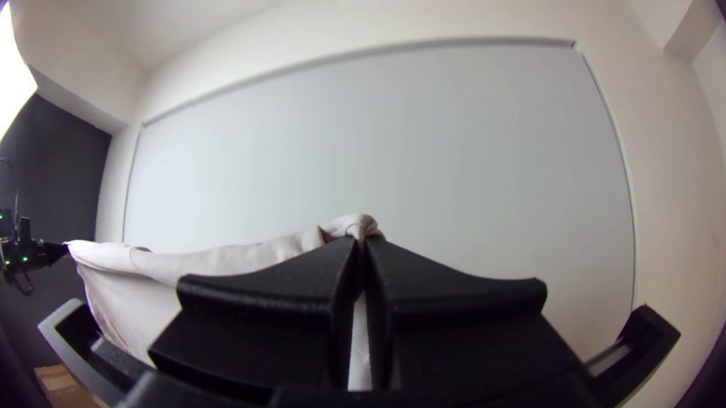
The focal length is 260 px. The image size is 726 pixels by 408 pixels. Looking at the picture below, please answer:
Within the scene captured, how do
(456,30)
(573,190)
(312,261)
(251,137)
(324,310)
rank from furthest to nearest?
(251,137) → (456,30) → (573,190) → (312,261) → (324,310)

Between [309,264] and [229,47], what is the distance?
1.07 m

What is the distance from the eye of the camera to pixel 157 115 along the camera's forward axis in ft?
2.77

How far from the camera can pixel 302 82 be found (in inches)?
25.30

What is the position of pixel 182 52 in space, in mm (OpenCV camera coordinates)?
(-913, -729, 908)

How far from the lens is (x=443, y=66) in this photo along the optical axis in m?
0.54

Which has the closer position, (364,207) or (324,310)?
(324,310)

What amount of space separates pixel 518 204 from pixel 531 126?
0.18 m

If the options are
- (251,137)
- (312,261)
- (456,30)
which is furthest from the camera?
(251,137)

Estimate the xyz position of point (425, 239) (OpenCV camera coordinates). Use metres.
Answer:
(0.122, 0.072, 0.502)

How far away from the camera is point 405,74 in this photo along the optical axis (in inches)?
22.22

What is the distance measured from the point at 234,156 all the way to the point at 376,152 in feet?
1.34

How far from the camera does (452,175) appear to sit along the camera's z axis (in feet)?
1.65

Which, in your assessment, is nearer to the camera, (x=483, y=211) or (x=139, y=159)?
(x=483, y=211)

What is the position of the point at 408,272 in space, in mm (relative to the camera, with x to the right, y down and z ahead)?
(11, 17, 61)

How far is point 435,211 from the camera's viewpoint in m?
0.50

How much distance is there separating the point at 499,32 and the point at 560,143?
335mm

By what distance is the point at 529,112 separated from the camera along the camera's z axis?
0.47 meters

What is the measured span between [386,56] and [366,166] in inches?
11.79

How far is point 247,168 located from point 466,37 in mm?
671

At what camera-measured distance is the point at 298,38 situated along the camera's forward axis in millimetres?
683

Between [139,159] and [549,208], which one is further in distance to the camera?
[139,159]

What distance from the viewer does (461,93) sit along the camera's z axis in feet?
1.71
